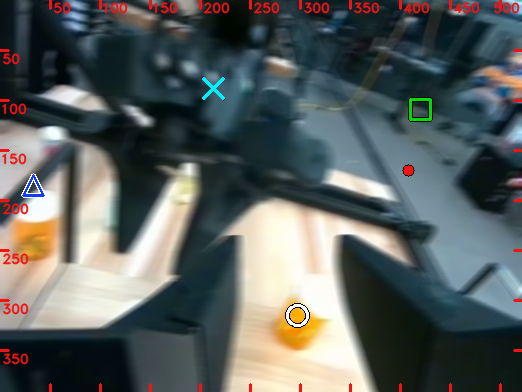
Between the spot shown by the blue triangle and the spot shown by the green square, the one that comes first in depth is the spot shown by the blue triangle.
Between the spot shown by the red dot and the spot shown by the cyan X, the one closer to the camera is the spot shown by the cyan X.
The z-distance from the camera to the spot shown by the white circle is 1.1 ft.
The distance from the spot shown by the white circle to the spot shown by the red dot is 10.6 ft.
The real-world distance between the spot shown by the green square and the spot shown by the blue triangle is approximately 15.0 ft.
